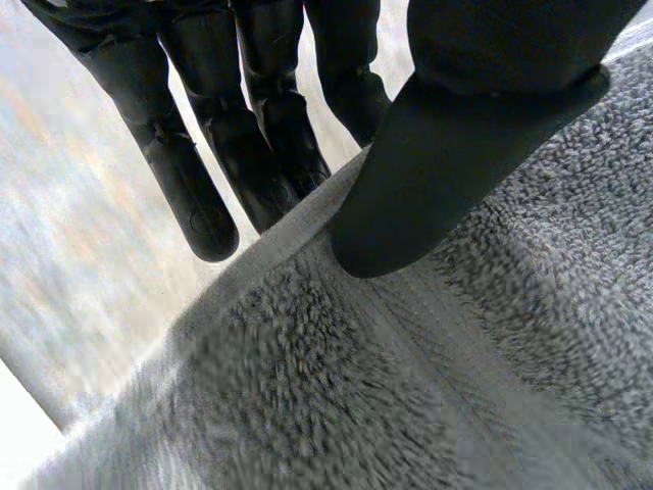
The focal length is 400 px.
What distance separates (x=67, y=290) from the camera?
1.906ft

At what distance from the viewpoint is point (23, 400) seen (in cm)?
54.9

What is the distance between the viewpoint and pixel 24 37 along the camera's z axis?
0.556 meters

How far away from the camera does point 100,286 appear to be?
59.1cm

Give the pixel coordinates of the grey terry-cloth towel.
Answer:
(408,388)

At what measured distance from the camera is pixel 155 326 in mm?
611

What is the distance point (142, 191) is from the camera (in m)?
0.599

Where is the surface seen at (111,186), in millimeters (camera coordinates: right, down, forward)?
(-319, -92, 589)

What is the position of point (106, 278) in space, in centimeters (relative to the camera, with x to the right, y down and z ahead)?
(-32.8, 4.4, 59.2)

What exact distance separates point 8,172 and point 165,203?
8.37 inches

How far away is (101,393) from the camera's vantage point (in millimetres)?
597

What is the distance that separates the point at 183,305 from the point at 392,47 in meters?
0.550

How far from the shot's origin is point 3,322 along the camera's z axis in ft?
1.853

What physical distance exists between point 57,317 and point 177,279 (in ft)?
0.574

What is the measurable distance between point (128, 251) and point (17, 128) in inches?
8.86

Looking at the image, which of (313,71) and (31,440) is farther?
(313,71)
